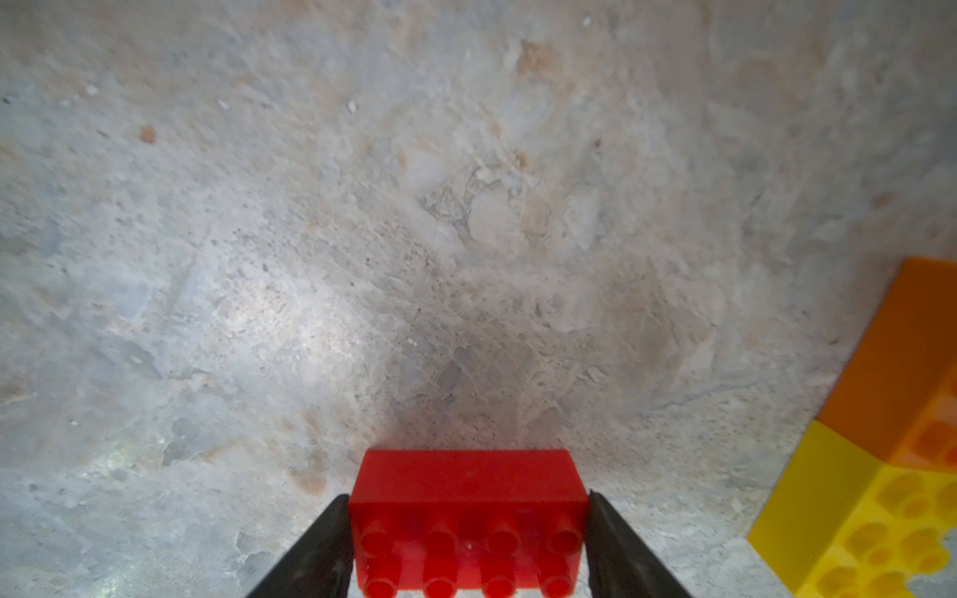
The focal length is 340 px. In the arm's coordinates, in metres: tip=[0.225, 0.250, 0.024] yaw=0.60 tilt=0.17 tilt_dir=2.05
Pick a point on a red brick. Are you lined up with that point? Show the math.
Red brick: pixel (466, 478)
Going straight down, the gripper lands at: (467, 506)
Offset right in the image ≈ 0.000 m
Offset up in the image ≈ 0.009 m
Image right, in the arm's axes = (cos(yaw), sin(yaw)) = (cos(0.60), sin(0.60)) = (0.825, 0.565)
Image up, in the arm's axes = (-sin(yaw), cos(yaw)) = (-0.565, 0.825)
Move = offset right · image right + offset up · image up = 0.000 · (0.825, 0.565) + 0.009 · (-0.565, 0.825) = (-0.005, 0.007) m
New position = tip + move = (0.225, 0.250) + (-0.005, 0.007) = (0.220, 0.257) m
Distance to move = √((-0.005)² + 0.007²) = 0.009 m
Lined up (within 0.02 m)? 0.009 < 0.02, so yes
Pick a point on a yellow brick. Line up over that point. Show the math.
Yellow brick: pixel (829, 518)
Going straight down, the gripper lands at: (467, 506)
Offset right in the image ≈ 0.103 m
Offset up in the image ≈ -0.003 m
Image right, in the arm's axes = (cos(yaw), sin(yaw)) = (cos(0.60), sin(0.60)) = (0.825, 0.565)
Image up, in the arm's axes = (-sin(yaw), cos(yaw)) = (-0.565, 0.825)
Move = offset right · image right + offset up · image up = 0.103 · (0.825, 0.565) + (-0.003) · (-0.565, 0.825) = (0.087, 0.056) m
New position = tip + move = (0.225, 0.250) + (0.087, 0.056) = (0.312, 0.306) m
Distance to move = √(0.087² + 0.056²) = 0.103 m
Lined up before the move (within 0.02 m)? 0.103 ≥ 0.02, so no
